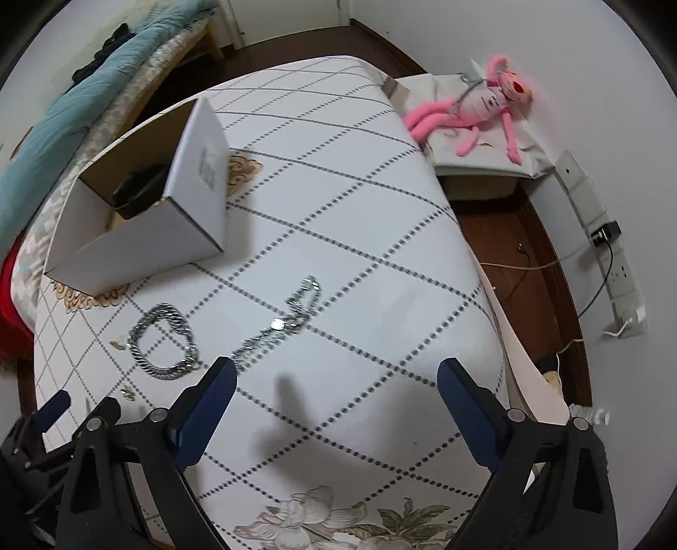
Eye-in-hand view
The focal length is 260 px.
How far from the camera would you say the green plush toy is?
I can't answer that: there isn't a green plush toy in the photo.
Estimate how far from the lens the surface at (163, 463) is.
about 0.044 metres
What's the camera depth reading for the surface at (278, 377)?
about 0.151 metres
